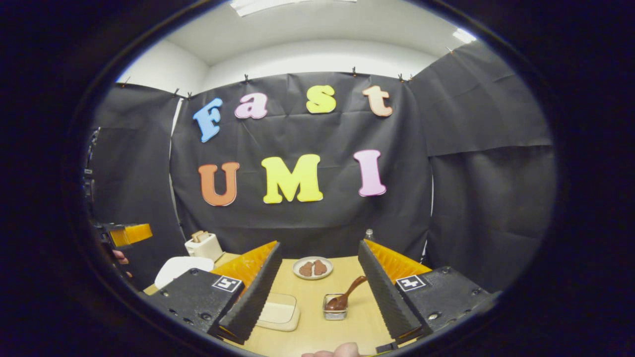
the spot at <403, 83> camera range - 1008 mm
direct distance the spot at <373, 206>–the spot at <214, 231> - 1056 mm
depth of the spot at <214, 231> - 856 mm
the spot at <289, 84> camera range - 964 mm
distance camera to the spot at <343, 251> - 896 mm
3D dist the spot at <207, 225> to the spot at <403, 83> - 2023 mm
